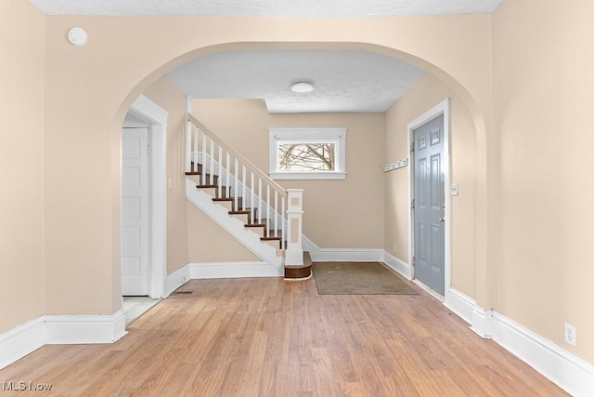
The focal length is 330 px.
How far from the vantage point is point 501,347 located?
97.9 inches

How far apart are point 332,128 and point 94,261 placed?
439 cm

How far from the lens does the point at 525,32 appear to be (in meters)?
2.30

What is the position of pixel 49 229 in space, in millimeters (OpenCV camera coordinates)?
(-1933, 239, 2605)

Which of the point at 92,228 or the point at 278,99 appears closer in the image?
the point at 92,228

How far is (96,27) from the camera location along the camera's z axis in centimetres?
265

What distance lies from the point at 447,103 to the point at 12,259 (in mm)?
3966

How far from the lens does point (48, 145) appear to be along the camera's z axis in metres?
2.61

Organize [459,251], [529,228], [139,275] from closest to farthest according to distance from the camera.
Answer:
[529,228] → [459,251] → [139,275]

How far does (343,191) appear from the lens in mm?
6047

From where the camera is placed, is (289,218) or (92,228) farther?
(289,218)

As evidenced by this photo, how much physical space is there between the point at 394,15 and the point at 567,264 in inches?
83.1

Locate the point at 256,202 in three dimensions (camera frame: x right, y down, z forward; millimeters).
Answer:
(-666, 61, 5504)

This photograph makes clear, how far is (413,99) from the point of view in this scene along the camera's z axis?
4.48 m

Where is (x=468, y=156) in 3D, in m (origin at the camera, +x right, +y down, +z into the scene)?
(1.58, -0.39, 3.07)

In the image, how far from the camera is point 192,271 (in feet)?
15.6

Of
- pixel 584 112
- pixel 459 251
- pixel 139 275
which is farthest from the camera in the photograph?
pixel 139 275

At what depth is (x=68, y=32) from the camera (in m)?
2.62

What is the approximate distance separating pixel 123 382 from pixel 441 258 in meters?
3.20

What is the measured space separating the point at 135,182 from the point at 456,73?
343cm

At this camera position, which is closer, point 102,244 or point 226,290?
point 102,244

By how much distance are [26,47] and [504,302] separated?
13.3 feet

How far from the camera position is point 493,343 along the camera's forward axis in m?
2.55
